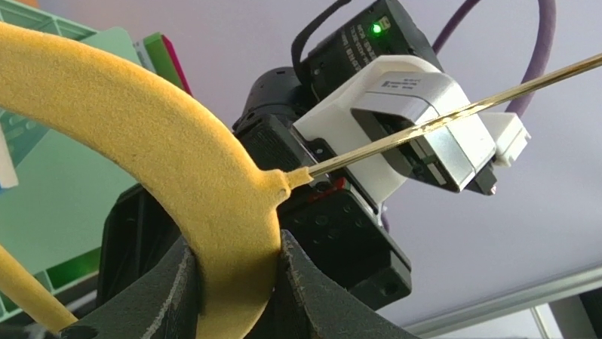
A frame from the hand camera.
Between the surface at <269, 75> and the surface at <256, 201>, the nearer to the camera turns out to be the surface at <256, 201>.
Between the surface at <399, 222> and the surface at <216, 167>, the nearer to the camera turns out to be the surface at <216, 167>.
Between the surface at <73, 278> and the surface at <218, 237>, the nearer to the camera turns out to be the surface at <218, 237>.
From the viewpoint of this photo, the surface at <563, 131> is 865 mm away.
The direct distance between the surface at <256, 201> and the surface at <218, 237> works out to 14 mm.
